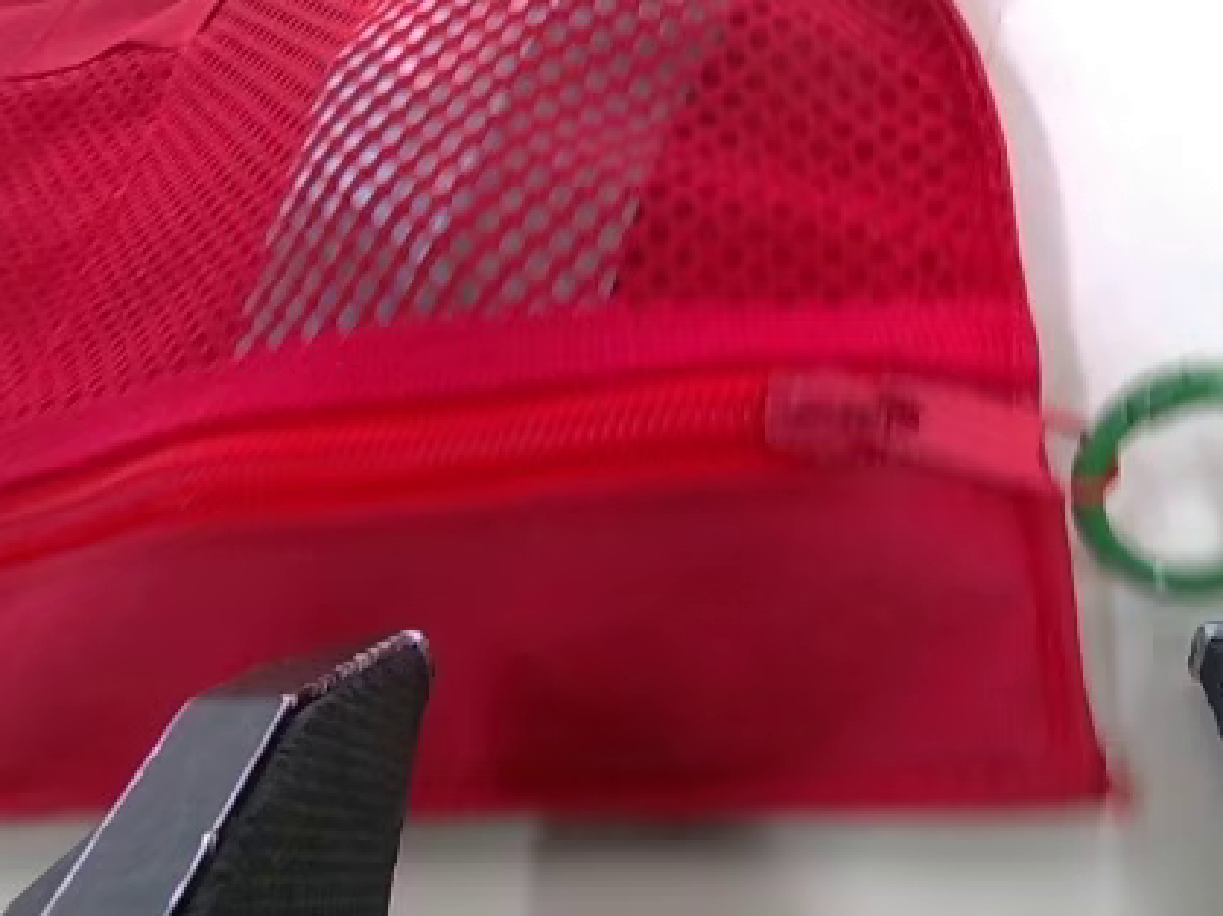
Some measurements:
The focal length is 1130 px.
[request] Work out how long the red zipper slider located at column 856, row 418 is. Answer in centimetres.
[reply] approx. 2.5 cm
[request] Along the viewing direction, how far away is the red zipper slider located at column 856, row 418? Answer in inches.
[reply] approx. 3.9 in
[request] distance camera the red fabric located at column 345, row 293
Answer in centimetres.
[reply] approx. 12.0 cm
